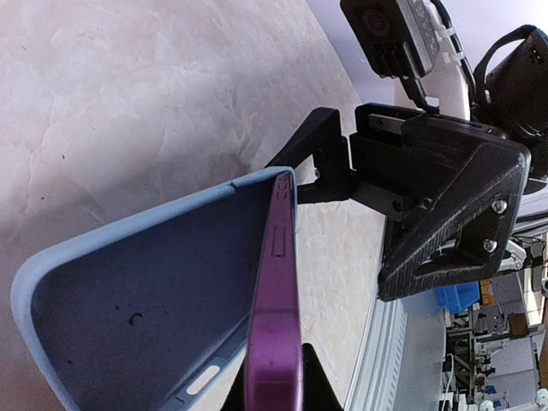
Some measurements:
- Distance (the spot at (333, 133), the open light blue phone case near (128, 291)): 6in
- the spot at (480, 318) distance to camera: 119in
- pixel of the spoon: Can't see any spoon
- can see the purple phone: Yes
